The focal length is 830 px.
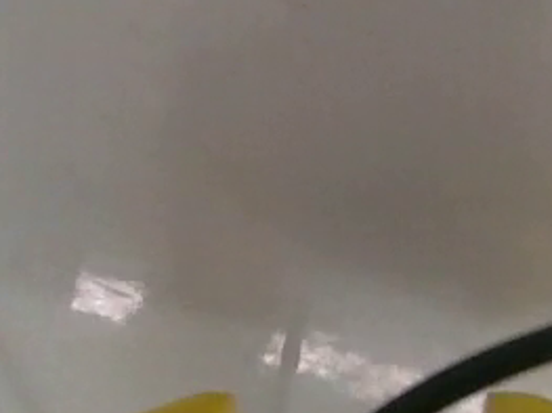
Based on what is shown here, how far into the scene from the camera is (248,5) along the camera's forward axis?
0.095 metres

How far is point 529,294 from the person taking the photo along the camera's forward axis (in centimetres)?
10.5

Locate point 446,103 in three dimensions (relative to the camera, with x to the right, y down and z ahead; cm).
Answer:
(2.0, -1.2, 9.7)

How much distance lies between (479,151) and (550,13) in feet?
0.061

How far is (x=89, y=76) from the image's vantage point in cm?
10.0

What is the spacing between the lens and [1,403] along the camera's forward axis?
120mm

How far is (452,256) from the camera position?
104 millimetres

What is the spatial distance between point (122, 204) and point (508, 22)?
52 millimetres

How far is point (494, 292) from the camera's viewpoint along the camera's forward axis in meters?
0.105

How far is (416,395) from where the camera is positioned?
112 mm

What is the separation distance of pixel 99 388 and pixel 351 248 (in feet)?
0.133

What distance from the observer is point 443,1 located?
9.2 centimetres

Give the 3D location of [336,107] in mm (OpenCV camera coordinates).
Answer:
(7, -12, 98)

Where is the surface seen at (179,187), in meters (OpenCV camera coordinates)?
(-0.012, -0.003, 0.104)

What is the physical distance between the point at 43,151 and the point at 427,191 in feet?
0.157

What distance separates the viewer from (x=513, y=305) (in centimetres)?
10.6

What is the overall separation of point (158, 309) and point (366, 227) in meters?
0.030

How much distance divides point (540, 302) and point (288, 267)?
1.29 inches
